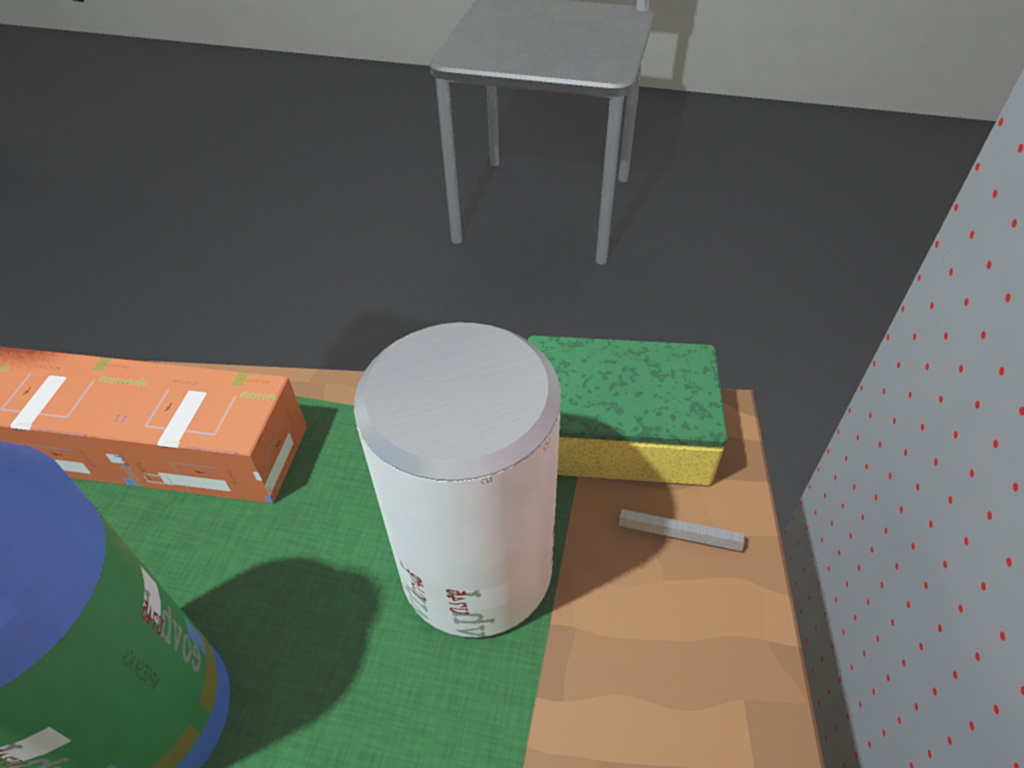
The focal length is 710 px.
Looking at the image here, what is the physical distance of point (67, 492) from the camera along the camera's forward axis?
18.9cm

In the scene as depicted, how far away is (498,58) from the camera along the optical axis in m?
1.53

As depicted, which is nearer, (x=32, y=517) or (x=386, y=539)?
(x=32, y=517)

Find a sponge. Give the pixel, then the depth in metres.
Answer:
(637, 409), 0.328 metres

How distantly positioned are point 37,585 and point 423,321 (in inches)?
59.14

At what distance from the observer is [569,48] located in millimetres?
1560

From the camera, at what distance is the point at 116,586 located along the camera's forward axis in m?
0.20

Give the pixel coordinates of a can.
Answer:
(465, 471)

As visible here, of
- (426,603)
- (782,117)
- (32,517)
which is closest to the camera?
(32,517)

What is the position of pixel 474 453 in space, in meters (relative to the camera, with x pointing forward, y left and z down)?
(0.208, 0.011, 0.020)

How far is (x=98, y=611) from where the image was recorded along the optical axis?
0.639 feet

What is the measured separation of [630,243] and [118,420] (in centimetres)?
163.6

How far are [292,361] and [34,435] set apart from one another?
4.211 ft

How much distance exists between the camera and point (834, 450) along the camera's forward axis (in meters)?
0.42

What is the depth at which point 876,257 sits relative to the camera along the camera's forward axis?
1787mm

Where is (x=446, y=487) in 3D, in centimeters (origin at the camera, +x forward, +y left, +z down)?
(21.0, 1.9, 3.0)

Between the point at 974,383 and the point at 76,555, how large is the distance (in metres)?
0.32

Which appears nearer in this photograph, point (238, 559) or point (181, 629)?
point (181, 629)

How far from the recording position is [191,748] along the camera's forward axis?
0.837 feet
